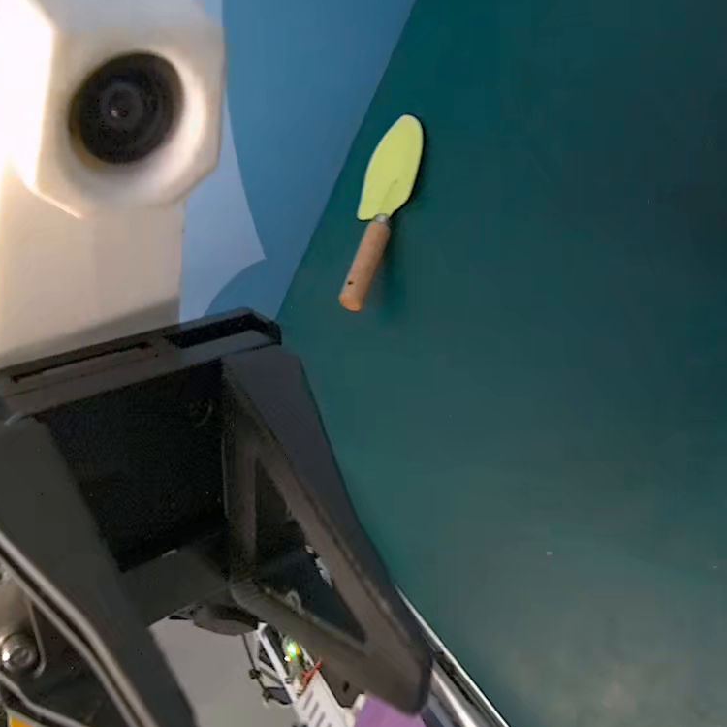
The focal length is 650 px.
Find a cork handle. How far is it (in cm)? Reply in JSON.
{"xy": [376, 236], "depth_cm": 60.0}
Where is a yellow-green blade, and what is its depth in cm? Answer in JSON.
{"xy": [395, 155], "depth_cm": 62.5}
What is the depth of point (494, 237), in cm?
50.8
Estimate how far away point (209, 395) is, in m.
0.163
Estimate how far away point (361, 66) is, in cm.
70.3
